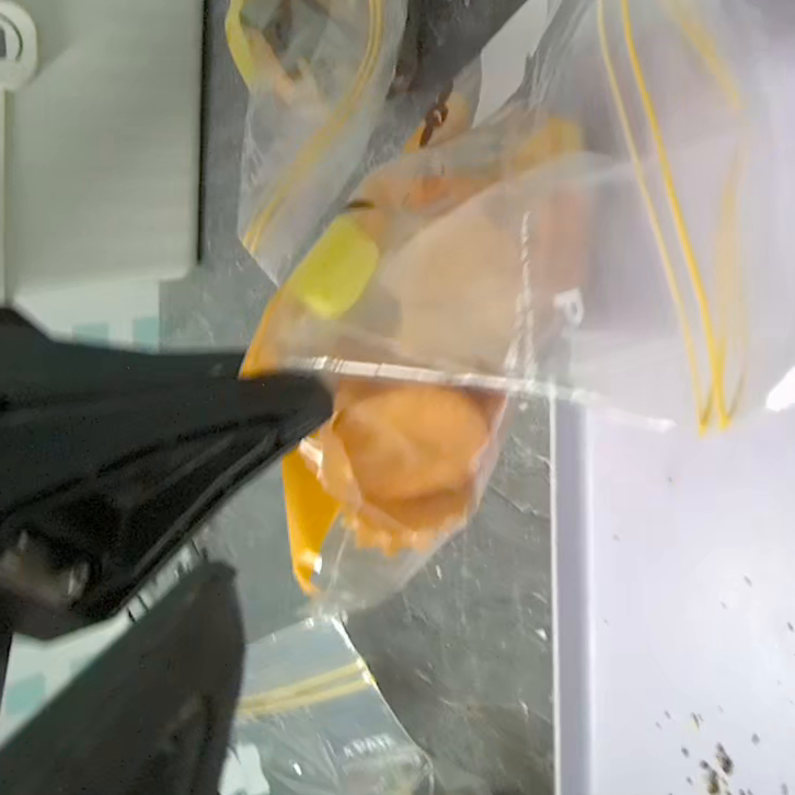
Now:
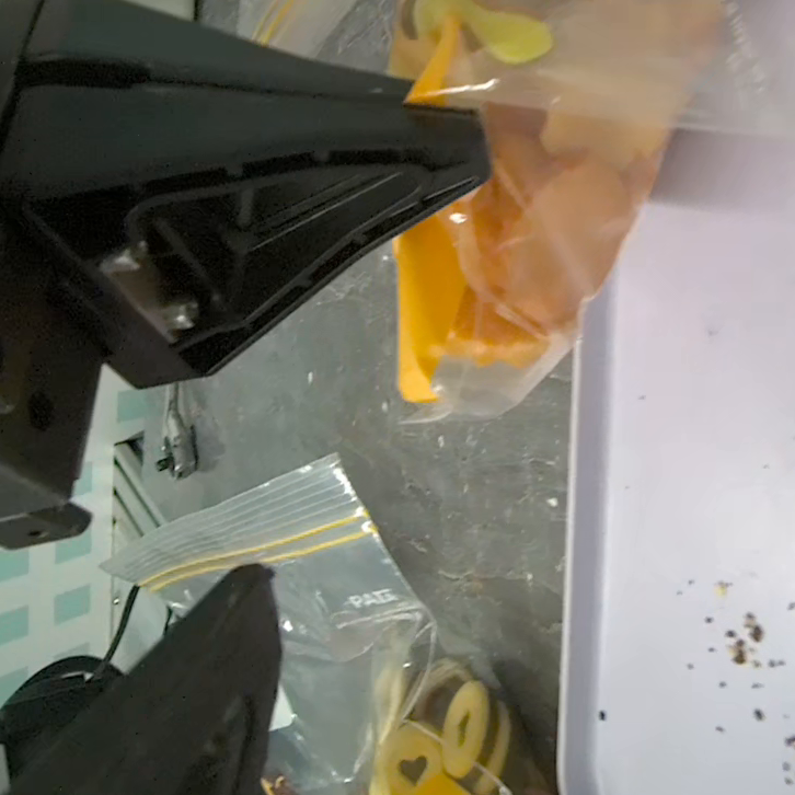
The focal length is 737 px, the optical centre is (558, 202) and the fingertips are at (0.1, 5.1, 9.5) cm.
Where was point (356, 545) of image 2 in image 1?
[356, 694]
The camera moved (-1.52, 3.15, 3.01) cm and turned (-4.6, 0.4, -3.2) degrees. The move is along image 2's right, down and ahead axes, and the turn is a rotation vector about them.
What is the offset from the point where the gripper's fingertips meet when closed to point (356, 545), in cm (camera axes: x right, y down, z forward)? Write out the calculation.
Same point in image 1: (356, 694)
Lens distortion: small, but non-square pixels can throw off triangulation
Estimated depth ≈ 24.5 cm
Right of the camera ≈ -6.7 cm
Down from the camera ≈ 10.7 cm
From the fingertips = (right, down, depth) - fingertips = (-6.7, 10.7, 24.5) - (0.1, 5.1, 9.5) = (-6.8, 5.6, 15.0) cm
Would the fingertips close on that exact spot? no
